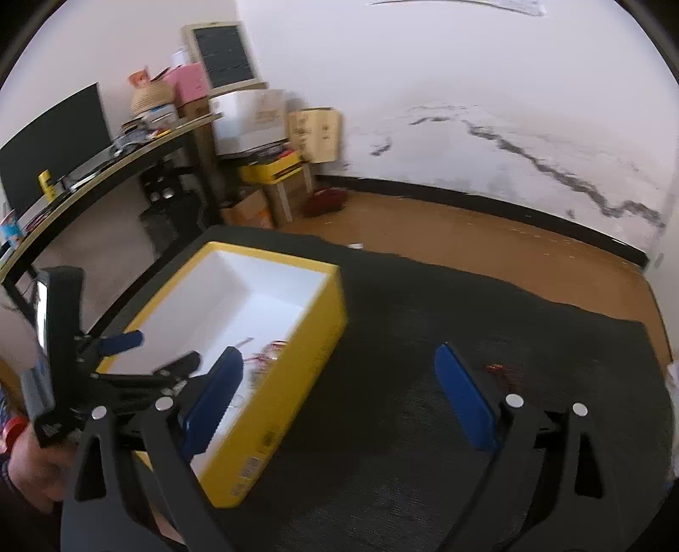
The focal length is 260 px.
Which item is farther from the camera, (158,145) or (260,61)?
(260,61)

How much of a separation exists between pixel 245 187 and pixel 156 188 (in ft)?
1.72

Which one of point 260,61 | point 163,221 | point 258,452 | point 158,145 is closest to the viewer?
point 258,452

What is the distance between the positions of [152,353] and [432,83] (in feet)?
5.03

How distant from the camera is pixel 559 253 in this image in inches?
40.63

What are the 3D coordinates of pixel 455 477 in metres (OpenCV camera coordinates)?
(0.125, 0.216, 0.198)

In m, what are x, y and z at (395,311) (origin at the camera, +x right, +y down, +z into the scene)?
(0.082, 0.051, 0.381)

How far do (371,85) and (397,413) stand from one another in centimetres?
152.6

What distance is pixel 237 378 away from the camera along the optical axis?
0.10m

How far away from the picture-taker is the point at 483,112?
3.228ft

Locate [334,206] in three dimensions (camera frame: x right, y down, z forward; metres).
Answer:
(-0.036, -0.429, 1.511)

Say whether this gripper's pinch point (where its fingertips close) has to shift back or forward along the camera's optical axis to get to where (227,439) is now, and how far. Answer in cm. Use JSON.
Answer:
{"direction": "forward", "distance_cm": 4.1}

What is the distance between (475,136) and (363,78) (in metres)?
0.70

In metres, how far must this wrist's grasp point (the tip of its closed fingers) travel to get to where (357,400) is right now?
0.20

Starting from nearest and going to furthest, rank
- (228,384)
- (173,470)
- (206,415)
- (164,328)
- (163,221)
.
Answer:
(173,470) → (206,415) → (228,384) → (164,328) → (163,221)

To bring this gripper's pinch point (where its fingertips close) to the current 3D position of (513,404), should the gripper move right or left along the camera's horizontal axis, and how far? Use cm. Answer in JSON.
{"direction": "right", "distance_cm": 5.6}

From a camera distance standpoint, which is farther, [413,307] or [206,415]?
[413,307]

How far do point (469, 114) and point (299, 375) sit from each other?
1.42 meters

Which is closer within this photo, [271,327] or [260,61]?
[271,327]

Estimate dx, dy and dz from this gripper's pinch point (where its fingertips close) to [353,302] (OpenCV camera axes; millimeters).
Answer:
(19, 2, 277)

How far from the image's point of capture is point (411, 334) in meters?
0.35

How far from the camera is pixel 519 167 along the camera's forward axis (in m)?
1.07

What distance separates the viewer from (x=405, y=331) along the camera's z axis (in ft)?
1.16

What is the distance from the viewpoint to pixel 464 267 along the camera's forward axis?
3.503 feet

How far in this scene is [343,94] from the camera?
4.132ft

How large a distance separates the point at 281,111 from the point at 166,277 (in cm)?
124.2

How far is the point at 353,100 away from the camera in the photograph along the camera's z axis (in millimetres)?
1264
